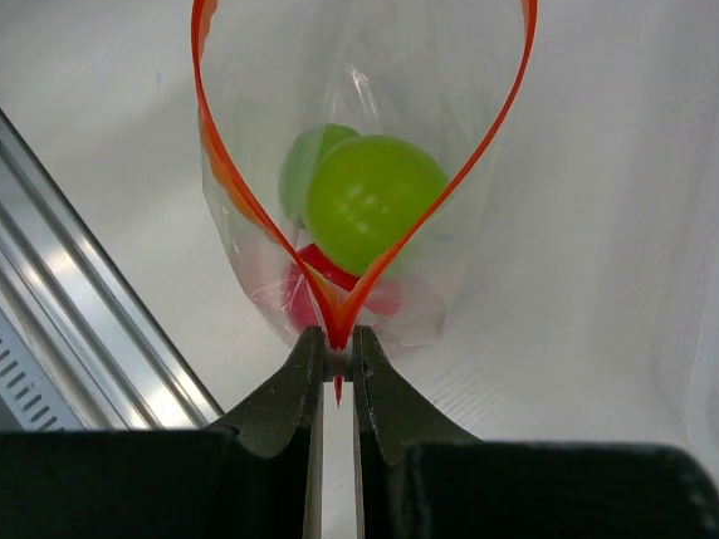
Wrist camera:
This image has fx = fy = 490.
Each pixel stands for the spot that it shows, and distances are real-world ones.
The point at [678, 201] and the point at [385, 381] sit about 14.6 inches from each other.
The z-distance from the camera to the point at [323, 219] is 10.6 inches.
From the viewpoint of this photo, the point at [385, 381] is 3.9 inches away.
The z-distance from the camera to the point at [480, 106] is 15.1 inches.
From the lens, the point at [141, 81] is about 15.8 inches away.
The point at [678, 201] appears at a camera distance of 14.7 inches.
